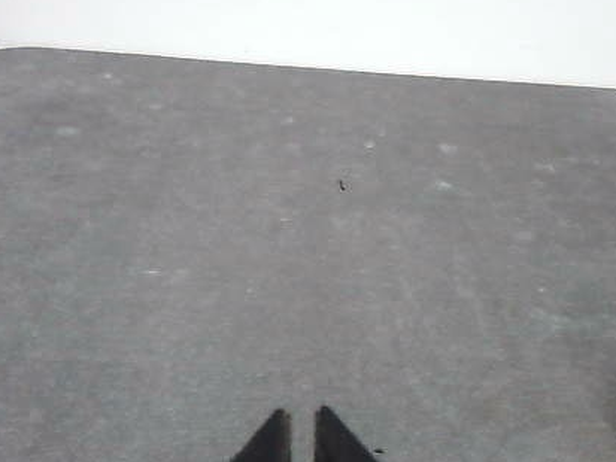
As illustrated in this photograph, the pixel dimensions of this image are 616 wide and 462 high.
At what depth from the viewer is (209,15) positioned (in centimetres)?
68.4

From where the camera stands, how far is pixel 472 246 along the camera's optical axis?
42.3 centimetres

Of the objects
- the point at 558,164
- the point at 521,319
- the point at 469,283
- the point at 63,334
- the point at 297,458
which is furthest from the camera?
the point at 558,164

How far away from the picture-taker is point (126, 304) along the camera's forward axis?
0.342 meters

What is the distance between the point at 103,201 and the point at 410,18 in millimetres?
399

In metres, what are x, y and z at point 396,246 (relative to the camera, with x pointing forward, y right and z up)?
(0.416, 0.054, -0.010)

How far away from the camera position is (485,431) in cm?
28.6

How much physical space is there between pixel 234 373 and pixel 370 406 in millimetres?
63

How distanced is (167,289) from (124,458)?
0.114 m

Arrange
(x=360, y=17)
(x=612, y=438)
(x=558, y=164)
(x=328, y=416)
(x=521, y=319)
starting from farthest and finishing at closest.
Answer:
1. (x=360, y=17)
2. (x=558, y=164)
3. (x=521, y=319)
4. (x=612, y=438)
5. (x=328, y=416)

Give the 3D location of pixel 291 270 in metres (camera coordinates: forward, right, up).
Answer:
(0.383, -0.009, -0.022)

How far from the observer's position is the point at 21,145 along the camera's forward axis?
0.498 meters

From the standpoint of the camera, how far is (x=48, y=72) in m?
0.644

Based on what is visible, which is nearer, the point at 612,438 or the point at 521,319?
the point at 612,438

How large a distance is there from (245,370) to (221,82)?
0.410 meters

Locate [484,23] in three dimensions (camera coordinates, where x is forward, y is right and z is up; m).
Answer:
(0.698, 0.177, 0.209)

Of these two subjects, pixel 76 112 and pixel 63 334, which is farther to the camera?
pixel 76 112

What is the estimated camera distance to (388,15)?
27.18 inches

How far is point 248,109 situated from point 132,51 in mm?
176

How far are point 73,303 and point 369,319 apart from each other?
150mm

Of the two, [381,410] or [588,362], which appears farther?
[588,362]

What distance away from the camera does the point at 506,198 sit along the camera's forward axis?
19.11 inches

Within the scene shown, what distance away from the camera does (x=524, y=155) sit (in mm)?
558
